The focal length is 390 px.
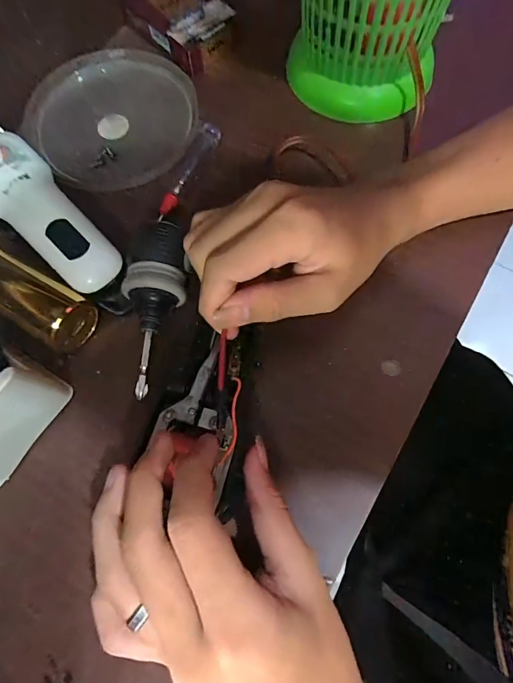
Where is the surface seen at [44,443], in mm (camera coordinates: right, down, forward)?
(-127, 61, 232)

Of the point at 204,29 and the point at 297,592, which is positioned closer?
the point at 297,592

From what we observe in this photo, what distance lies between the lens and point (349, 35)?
10.17 inches

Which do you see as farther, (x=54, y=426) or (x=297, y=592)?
(x=54, y=426)

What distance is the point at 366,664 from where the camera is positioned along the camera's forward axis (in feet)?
1.011

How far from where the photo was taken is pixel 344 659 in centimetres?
16.2

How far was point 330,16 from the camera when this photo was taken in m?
0.254

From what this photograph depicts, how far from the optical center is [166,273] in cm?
23.1

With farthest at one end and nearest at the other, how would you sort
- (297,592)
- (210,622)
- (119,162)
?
1. (119,162)
2. (297,592)
3. (210,622)

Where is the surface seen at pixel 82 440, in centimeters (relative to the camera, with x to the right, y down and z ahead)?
(-10.5, 6.0, 23.2)

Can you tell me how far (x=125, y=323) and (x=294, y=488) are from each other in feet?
0.487

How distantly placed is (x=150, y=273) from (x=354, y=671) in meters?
0.218

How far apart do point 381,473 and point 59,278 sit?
227mm

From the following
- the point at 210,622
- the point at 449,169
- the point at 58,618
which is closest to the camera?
the point at 210,622

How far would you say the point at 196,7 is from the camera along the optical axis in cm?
32.3

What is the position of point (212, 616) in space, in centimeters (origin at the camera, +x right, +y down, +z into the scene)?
(-1.6, 9.7, 13.7)

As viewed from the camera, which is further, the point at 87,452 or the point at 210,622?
the point at 87,452

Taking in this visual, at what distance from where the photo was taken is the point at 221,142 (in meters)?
0.296

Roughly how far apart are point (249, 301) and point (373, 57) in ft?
0.697

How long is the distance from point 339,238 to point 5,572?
251 mm

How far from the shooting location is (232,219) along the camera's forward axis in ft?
0.633

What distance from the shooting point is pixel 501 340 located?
43.12 inches

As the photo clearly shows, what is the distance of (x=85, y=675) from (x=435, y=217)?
0.313 m
